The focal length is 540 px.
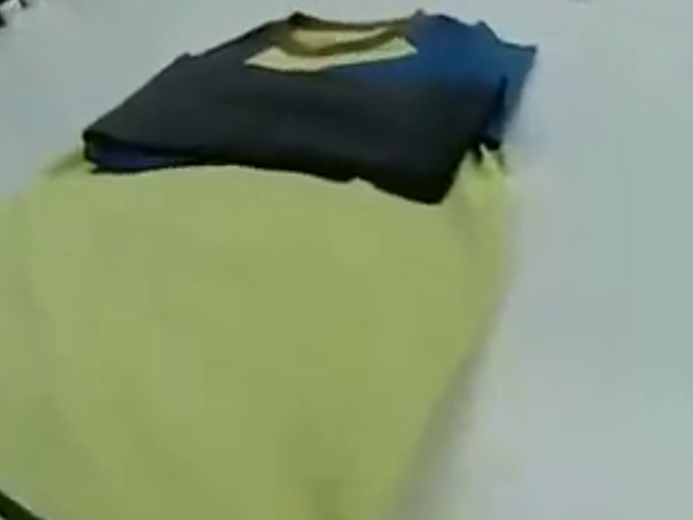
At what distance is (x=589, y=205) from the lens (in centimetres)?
24.5

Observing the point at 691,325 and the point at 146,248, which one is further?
the point at 146,248

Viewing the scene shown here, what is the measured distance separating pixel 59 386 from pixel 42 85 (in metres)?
0.601

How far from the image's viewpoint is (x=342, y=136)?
1.001 feet

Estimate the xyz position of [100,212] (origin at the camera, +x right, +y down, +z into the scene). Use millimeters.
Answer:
(-157, -35, 322)

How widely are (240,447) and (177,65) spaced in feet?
1.318

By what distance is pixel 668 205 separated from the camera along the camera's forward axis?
0.235 meters

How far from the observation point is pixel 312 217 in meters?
0.266

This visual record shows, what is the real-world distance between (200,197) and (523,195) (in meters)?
0.176

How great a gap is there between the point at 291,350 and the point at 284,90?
223 mm

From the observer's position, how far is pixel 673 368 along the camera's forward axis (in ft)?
0.576

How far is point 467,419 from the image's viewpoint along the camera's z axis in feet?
0.599

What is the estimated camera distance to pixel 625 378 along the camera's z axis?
178mm

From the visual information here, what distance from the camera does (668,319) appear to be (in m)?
0.191

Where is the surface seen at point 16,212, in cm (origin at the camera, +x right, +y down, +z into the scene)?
(-25.5, -4.7, 36.5)

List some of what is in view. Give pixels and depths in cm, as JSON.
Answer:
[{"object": "yellow garment", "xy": [217, 342], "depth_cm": 22.0}]

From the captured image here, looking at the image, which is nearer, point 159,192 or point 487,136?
point 487,136
